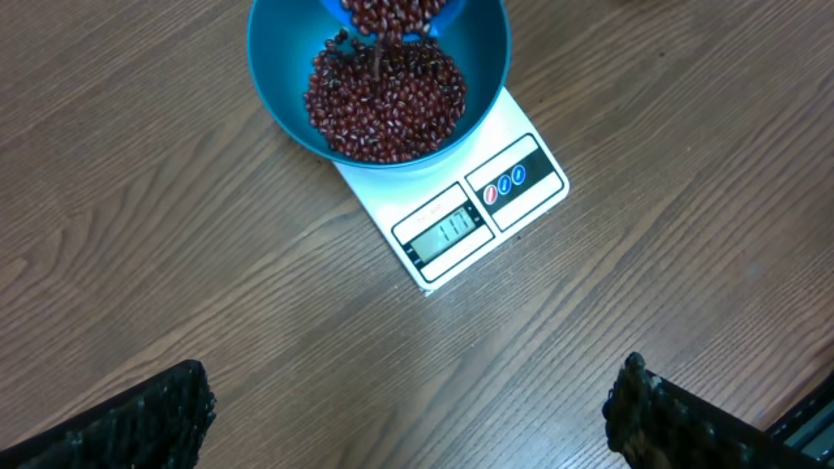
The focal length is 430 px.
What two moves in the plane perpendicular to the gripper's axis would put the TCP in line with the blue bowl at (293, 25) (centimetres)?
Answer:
9.1 to the left and 7.5 up
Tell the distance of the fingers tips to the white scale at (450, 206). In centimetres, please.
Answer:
25.8
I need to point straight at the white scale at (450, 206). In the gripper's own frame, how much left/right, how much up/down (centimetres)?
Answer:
2.5 to the right and 5.9 down
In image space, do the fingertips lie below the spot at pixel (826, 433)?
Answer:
no
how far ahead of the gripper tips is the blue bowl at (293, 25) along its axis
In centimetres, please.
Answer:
27.0
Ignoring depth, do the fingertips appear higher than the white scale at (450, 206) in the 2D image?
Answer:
no
